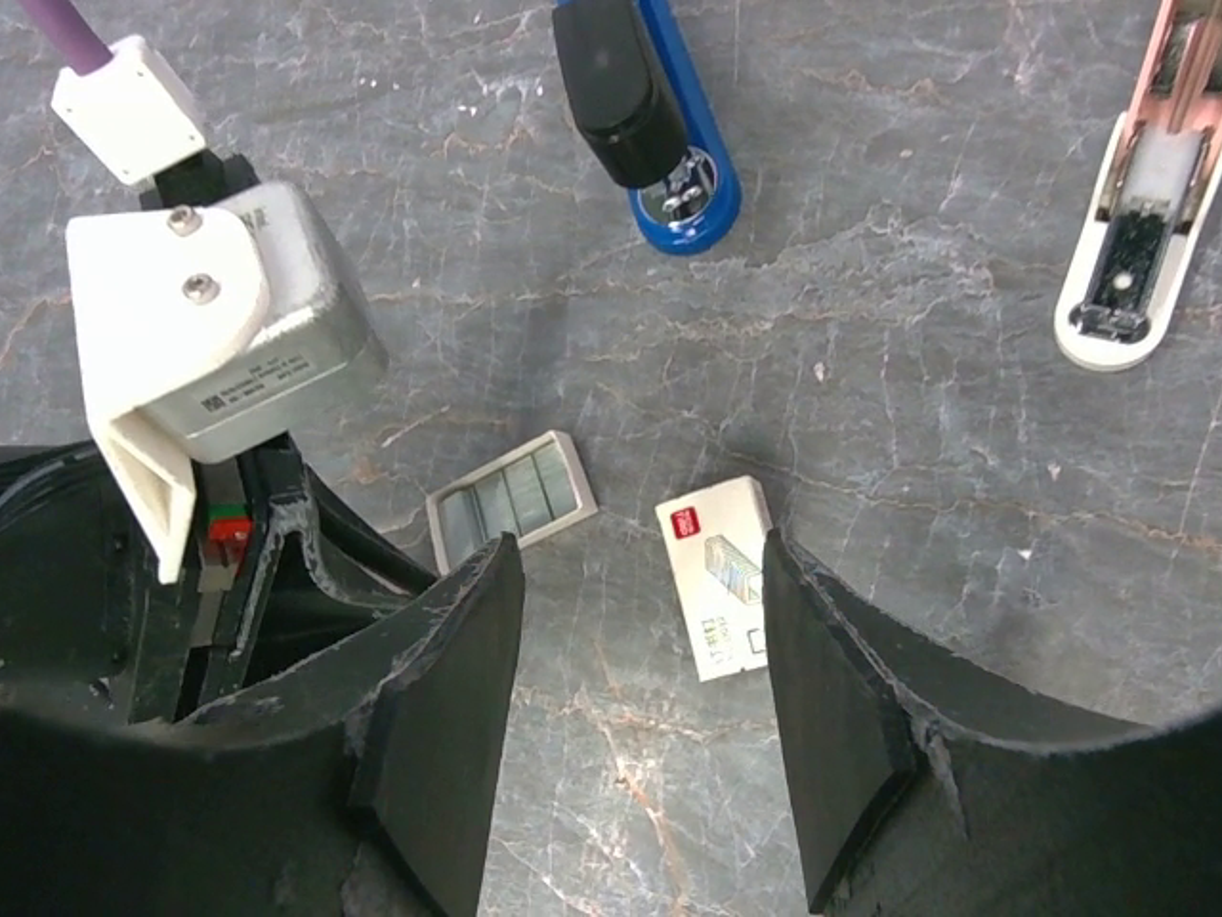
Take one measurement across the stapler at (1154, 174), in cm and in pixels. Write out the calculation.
Real size ~ 2.8 cm
Endpoints: (1104, 156), (1214, 196)
Size in the image = sqrt((1214 - 1104)**2 + (196 - 156)**2) = 117 px
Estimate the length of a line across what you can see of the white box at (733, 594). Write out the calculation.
Real size ~ 5.3 cm
Endpoints: (706, 490), (752, 667)
Size in the image = sqrt((752 - 706)**2 + (667 - 490)**2) = 183 px
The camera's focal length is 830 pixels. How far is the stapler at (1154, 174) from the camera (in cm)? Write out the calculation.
Distance from the camera = focal length * real size / size in the image = 830 * 2.8 / 117 = 19.9 cm
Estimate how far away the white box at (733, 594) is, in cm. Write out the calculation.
Distance from the camera = focal length * real size / size in the image = 830 * 5.3 / 183 = 24.0 cm
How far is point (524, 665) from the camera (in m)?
0.28
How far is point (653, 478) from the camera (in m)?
0.27
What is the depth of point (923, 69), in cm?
26.1
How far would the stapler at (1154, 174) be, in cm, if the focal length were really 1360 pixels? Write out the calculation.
Distance from the camera = focal length * real size / size in the image = 1360 * 2.8 / 117 = 32.5 cm
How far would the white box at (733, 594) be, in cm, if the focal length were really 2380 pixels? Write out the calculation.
Distance from the camera = focal length * real size / size in the image = 2380 * 5.3 / 183 = 68.9 cm
